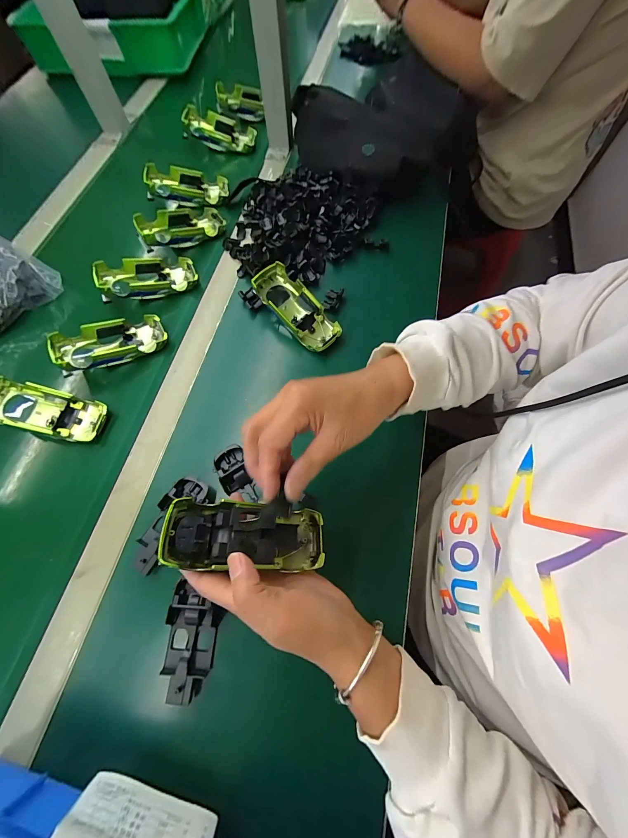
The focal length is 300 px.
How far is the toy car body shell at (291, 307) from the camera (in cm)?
41.1
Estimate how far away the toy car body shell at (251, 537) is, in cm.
26.1
